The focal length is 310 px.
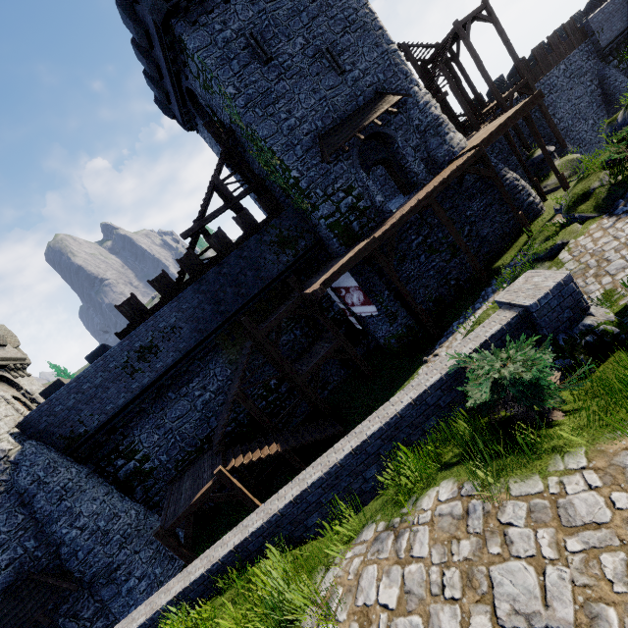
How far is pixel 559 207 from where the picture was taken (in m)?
12.6

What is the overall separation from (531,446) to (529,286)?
12.5ft

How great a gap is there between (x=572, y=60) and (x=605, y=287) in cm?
2943

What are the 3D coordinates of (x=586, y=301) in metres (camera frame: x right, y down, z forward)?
(5.12, -0.23, 5.91)

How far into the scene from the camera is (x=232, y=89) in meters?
15.7

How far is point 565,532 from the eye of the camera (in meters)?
2.92

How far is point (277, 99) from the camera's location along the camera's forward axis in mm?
16234

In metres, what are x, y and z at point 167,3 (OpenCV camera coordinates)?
(-6.76, -14.31, 14.47)

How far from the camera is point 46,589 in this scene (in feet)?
41.6

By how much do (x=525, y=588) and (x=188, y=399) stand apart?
17.2m

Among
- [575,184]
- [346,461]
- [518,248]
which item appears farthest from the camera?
[518,248]

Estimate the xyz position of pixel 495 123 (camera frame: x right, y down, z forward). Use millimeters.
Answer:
(10630, -11207, 18438)

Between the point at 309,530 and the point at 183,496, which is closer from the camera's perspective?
the point at 309,530

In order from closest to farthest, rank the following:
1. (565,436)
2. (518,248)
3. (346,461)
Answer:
(565,436), (346,461), (518,248)

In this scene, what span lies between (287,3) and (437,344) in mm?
18951

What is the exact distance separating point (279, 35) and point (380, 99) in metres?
6.09

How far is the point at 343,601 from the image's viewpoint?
3.74 meters

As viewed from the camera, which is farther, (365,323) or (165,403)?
(365,323)

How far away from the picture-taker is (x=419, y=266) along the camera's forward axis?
705 inches

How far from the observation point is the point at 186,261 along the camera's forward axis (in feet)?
58.5

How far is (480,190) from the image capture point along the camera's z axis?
61.5 feet

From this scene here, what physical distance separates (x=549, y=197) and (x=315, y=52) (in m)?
17.0

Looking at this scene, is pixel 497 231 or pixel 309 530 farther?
pixel 497 231
